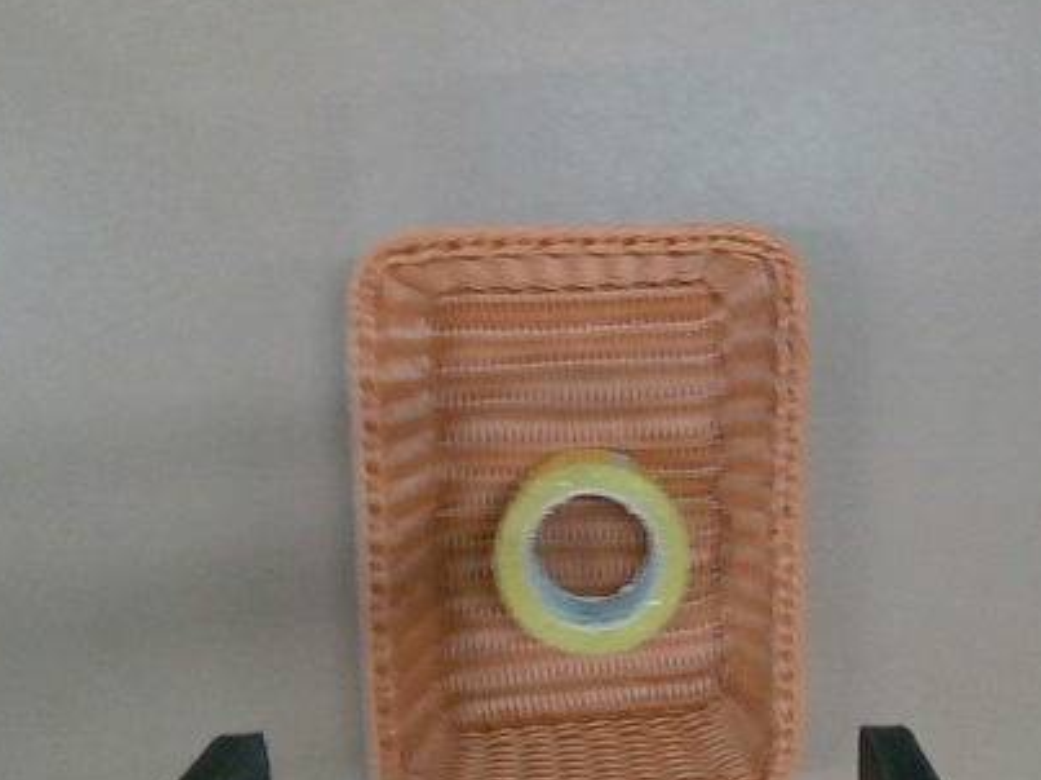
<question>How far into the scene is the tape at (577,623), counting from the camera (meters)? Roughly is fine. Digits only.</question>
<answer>0.58</answer>
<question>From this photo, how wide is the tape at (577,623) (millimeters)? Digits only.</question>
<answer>117</answer>
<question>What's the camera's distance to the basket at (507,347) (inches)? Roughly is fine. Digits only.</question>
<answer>23</answer>
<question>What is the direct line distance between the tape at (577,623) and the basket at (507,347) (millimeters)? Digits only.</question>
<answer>166</answer>
